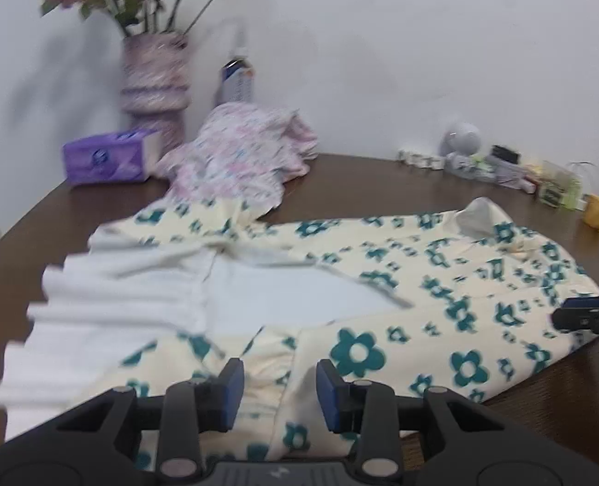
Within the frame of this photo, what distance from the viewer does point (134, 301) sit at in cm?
20.9

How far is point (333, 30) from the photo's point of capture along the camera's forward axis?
2.053 ft

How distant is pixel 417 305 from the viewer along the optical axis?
25.2 centimetres

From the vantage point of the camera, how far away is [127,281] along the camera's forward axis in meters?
0.22

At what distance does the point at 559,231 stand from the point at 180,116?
0.77m

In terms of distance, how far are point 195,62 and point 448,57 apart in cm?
57.1

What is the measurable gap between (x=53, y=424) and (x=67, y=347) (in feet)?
0.43

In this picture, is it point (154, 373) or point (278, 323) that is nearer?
point (154, 373)

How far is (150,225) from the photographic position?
0.28 metres

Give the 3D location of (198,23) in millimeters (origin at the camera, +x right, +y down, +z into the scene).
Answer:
(-193, -452, 570)

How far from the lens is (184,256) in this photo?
0.26 meters

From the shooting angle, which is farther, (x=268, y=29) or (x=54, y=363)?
(x=268, y=29)

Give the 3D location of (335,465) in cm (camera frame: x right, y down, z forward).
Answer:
(0.8, 4.3, 5.6)

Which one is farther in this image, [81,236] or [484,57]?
[484,57]

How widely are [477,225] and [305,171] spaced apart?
0.28 metres

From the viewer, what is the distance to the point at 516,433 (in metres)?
0.06

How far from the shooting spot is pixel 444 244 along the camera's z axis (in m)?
0.35
